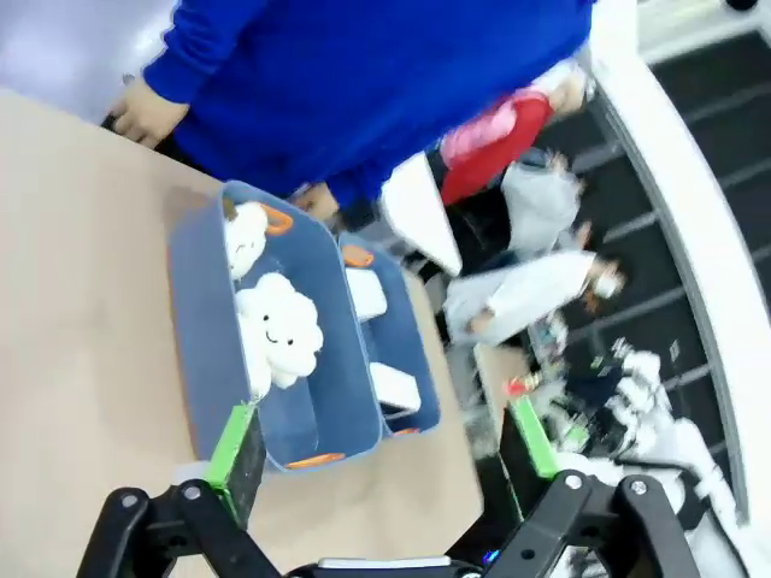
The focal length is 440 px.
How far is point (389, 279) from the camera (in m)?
0.682
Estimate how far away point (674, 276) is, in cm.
206.2
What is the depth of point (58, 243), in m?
0.309
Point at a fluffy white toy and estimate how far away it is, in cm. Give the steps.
Location: (284, 316)
Edge pixels: (261, 277), (309, 373)
Size in the image = √((309 − 261)² + (373 − 277)²) = 107 px
Real size ≈ 11.0 cm
Distance = focal length × real size ÷ size in the image = 440 × 11.0 ÷ 107 = 45.2 cm
